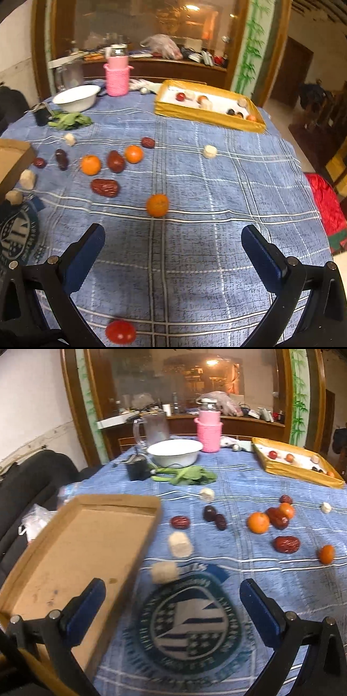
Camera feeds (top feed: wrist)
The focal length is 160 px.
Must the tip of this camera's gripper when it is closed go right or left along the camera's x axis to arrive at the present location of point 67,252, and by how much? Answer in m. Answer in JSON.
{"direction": "left", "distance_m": 0.056}

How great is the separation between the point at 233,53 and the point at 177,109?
65.9 centimetres

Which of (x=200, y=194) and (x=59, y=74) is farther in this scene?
(x=59, y=74)

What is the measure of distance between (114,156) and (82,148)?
0.321ft

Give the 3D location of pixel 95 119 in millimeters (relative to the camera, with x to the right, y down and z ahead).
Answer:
(-195, -136, 364)

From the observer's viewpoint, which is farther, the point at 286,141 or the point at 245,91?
the point at 245,91

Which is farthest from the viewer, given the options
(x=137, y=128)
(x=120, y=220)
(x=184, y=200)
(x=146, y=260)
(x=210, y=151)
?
(x=137, y=128)

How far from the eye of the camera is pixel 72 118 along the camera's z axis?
31.5cm

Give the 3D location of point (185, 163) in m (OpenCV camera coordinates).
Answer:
(0.022, -0.018, 0.296)

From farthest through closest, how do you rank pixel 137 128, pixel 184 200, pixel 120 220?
pixel 137 128 > pixel 184 200 > pixel 120 220

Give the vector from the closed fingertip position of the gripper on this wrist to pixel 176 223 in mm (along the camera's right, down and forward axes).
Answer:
(4, 27, 83)

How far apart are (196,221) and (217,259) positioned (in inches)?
2.36

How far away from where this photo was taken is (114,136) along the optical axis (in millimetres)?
330

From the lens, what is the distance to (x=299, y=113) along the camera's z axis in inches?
109.68

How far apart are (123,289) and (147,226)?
0.089 metres

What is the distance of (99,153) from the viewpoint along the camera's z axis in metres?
0.287

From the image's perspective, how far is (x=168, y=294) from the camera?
144 millimetres

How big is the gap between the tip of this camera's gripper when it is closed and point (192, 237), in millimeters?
88

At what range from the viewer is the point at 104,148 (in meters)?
0.298

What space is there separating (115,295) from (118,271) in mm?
30

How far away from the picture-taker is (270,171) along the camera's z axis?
0.313m

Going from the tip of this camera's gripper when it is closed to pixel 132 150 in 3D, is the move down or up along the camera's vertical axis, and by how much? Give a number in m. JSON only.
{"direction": "up", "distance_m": 0.080}

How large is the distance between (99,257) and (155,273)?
68 mm

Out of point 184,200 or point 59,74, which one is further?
point 59,74

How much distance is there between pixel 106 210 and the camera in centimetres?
21.1

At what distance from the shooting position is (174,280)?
0.158 m

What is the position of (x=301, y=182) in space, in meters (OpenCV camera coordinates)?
(0.288, 0.018, 0.286)
